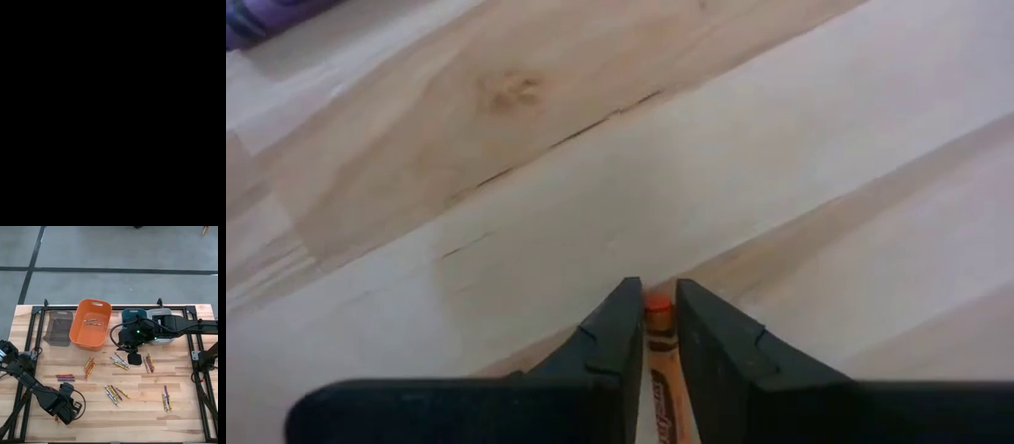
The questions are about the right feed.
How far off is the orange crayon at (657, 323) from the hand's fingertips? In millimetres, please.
8 mm away.
